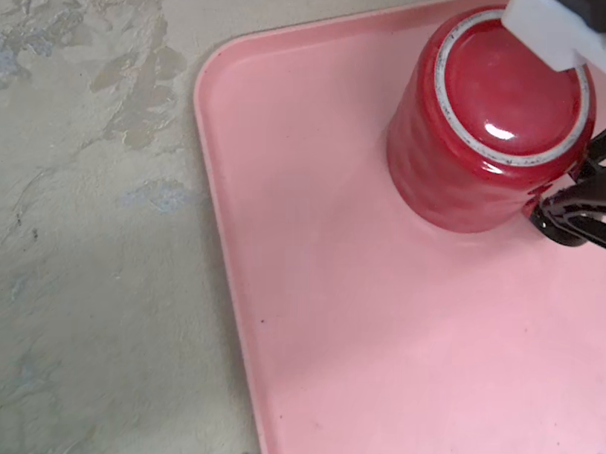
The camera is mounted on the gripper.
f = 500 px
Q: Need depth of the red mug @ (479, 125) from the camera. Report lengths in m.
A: 0.190 meters
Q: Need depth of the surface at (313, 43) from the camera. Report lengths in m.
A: 0.292 meters
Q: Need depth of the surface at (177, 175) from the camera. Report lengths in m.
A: 0.286 meters
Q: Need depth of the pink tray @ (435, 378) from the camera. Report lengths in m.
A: 0.257 meters
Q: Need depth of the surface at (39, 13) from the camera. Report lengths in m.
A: 0.306 meters
